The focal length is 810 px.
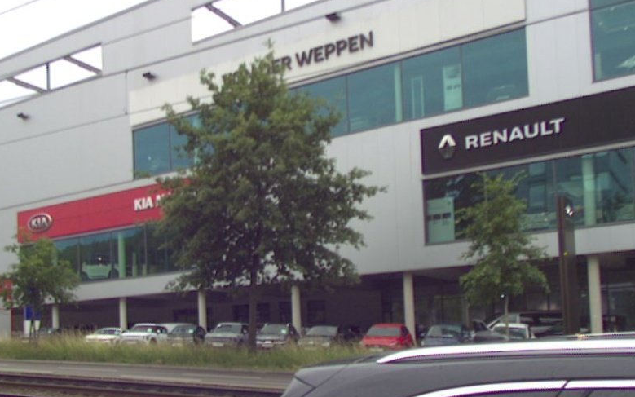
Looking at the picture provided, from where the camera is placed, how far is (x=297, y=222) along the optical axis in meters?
28.5

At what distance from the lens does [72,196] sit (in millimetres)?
49398

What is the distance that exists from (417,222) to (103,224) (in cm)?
1976

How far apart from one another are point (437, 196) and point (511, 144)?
10993mm

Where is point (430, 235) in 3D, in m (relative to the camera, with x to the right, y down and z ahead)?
(5.74, 1.96, 43.77)

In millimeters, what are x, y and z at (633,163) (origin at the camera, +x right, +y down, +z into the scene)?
(11907, -1146, 33912)

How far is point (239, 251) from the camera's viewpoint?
2897 centimetres

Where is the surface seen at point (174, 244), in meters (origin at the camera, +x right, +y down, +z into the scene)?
(-5.31, 1.65, 29.93)

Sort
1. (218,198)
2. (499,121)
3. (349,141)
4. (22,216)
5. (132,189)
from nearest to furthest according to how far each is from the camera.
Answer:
1. (218,198)
2. (499,121)
3. (349,141)
4. (132,189)
5. (22,216)

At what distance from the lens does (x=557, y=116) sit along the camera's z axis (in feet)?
116

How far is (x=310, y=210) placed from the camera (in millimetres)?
30474

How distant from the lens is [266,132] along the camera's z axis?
1133 inches

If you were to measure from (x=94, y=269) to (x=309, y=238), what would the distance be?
37880 millimetres

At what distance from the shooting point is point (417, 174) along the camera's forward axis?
38194 millimetres

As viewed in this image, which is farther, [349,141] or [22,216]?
[22,216]

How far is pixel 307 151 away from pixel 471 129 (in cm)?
1065

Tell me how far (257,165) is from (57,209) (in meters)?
26.4

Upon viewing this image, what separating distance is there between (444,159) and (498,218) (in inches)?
474

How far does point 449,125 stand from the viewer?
3778cm

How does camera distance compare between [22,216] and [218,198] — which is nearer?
[218,198]

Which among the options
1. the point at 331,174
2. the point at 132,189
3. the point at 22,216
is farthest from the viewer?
the point at 22,216

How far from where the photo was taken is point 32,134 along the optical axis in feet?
171

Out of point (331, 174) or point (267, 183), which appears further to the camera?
point (331, 174)
